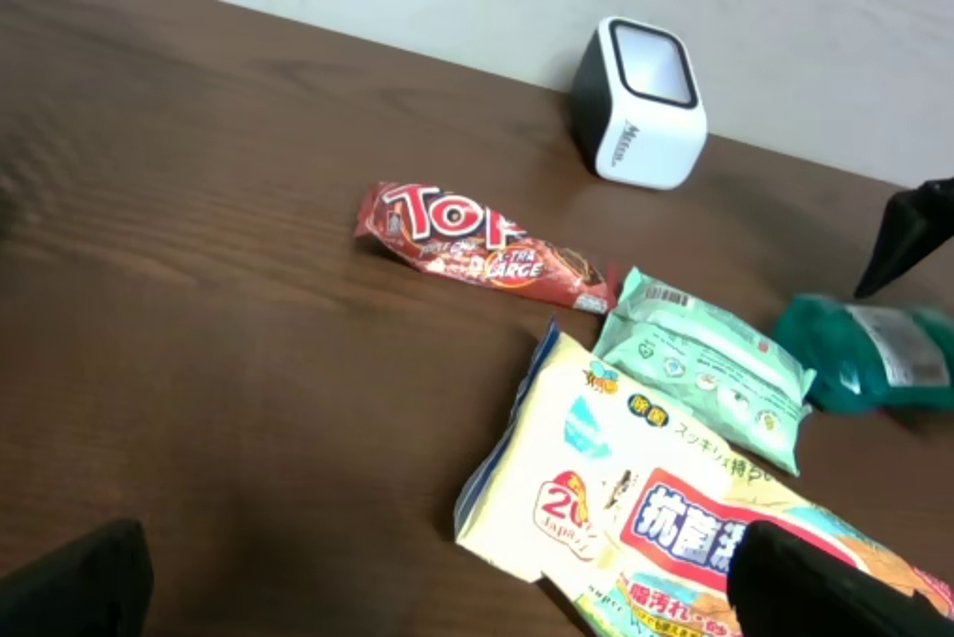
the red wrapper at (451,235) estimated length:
6 inches
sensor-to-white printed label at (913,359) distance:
14 inches
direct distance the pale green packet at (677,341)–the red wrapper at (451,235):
5 inches
